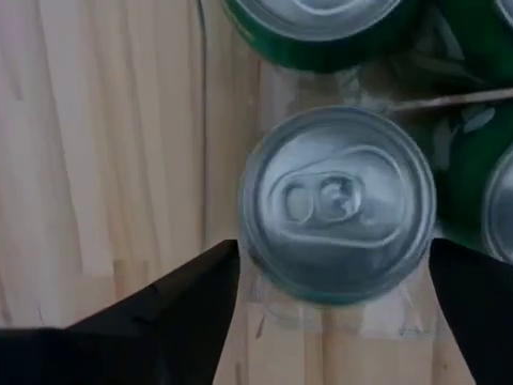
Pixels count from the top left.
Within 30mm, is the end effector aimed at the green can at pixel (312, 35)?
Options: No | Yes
No
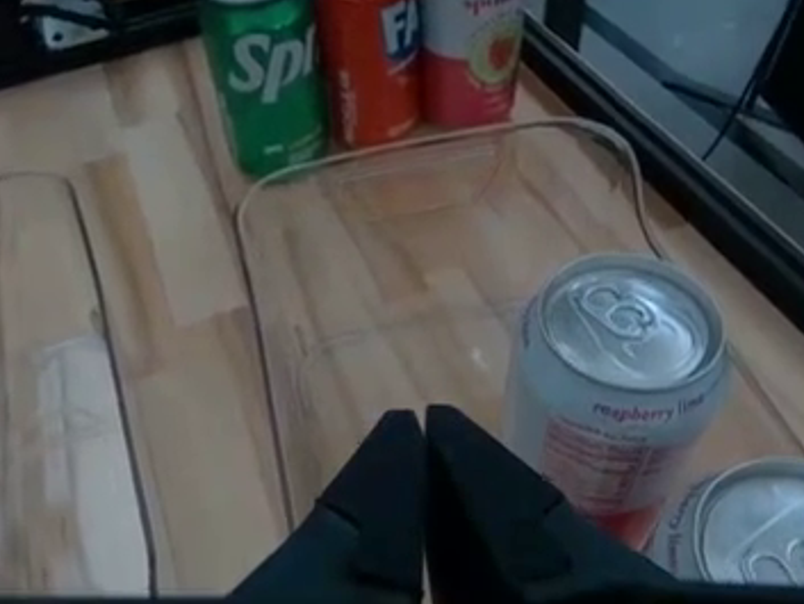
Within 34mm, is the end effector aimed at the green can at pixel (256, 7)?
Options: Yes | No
No
